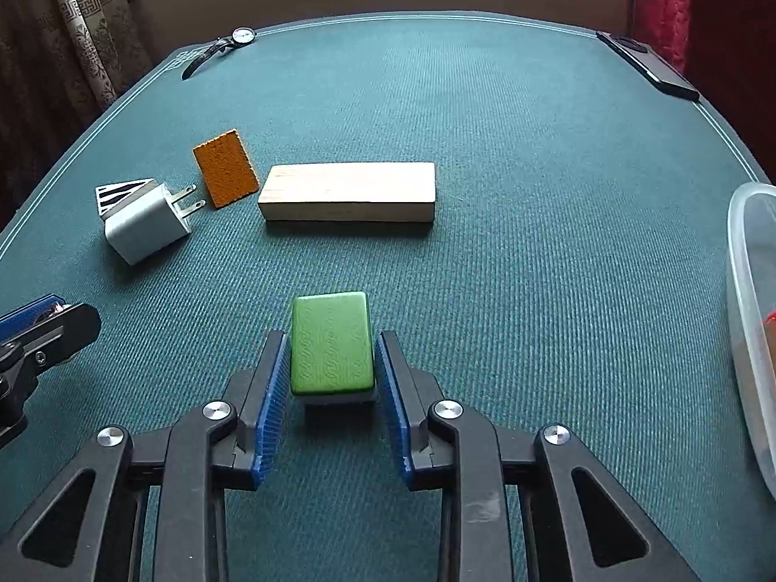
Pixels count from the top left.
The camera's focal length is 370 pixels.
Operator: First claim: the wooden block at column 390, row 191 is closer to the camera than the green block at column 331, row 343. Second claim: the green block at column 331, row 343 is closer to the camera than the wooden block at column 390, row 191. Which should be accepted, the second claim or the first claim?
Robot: the second claim
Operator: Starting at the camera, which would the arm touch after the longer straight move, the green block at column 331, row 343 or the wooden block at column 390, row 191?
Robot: the wooden block
